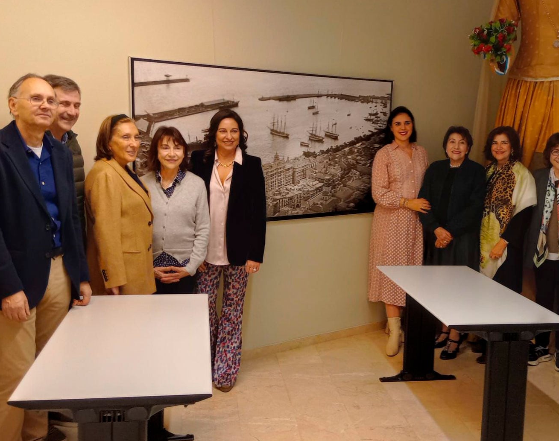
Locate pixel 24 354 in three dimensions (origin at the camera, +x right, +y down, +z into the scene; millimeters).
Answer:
(-970, 510, 2172)

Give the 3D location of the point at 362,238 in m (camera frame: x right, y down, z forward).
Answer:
(0.59, 0.13, 3.85)

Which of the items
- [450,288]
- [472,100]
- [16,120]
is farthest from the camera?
[472,100]

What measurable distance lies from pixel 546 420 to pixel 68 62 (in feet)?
9.78

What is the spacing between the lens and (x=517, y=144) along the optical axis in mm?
3383

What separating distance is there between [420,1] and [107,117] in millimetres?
2420

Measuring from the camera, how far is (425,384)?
3.19 meters

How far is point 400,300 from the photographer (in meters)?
3.63

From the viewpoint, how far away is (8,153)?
2.02 metres

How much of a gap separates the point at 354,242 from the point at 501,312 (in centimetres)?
162

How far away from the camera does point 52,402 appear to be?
142 cm

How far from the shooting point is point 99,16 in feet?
8.91

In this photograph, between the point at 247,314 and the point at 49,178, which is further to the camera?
the point at 247,314

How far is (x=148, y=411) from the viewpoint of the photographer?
1523 mm

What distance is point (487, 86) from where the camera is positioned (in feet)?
12.6

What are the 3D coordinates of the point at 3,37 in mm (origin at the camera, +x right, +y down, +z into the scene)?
(-1244, -826, 2513)

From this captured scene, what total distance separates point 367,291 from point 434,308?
1635 mm

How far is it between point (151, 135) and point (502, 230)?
2138 millimetres

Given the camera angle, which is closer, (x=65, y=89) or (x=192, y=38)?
(x=65, y=89)

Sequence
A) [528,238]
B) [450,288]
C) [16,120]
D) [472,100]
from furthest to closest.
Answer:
1. [472,100]
2. [528,238]
3. [450,288]
4. [16,120]

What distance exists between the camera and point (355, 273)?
152 inches

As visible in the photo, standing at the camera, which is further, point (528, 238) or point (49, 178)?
point (528, 238)

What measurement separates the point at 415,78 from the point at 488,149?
2.62ft
